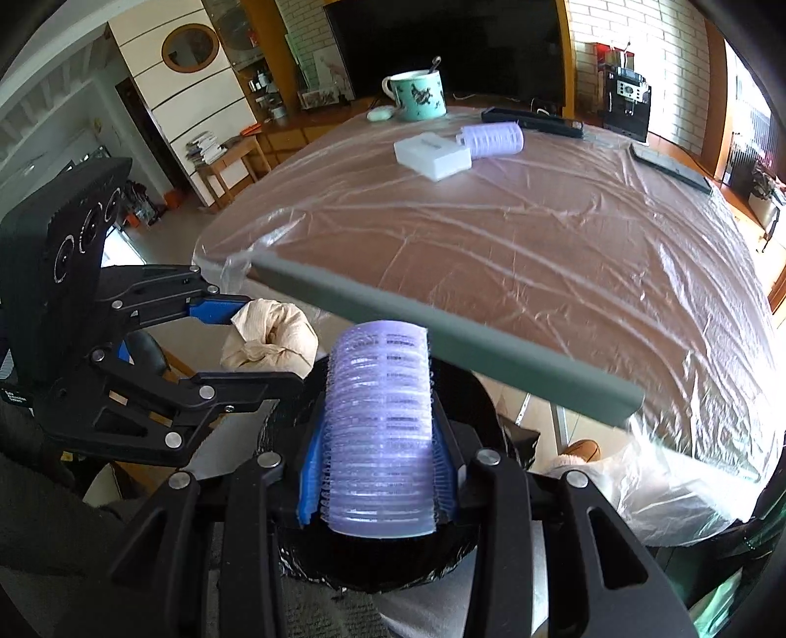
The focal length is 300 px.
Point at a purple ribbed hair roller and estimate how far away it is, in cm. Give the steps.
Location: (380, 421)
Endpoints: (325, 429), (432, 429)
Span in pixels = 432 - 325 = 107 px
True span ≈ 3.3 cm
Depth = focal length × true span / span in pixels = 300 × 3.3 / 107 = 9.3 cm
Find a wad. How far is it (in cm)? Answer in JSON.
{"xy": [270, 338], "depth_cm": 15.4}
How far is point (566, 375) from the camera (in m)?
0.126
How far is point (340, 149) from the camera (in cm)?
37.9
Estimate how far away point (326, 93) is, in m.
1.583
